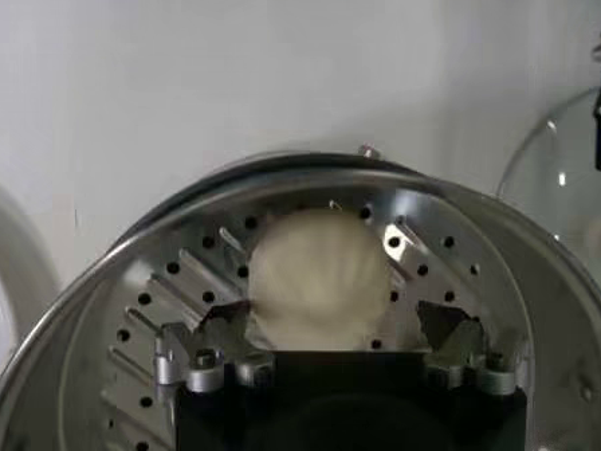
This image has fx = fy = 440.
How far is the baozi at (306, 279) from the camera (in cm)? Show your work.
Real span ≈ 7.2 cm
Edges: (249, 277), (392, 282)
Span in pixels = √((392 - 249)² + (282 - 277)²) = 143 px
Depth = focal length × real span / span in pixels = 440 × 7.2 / 143 = 22.2 cm
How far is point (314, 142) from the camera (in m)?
0.378
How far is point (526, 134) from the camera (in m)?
0.411
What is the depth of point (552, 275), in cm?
20.9
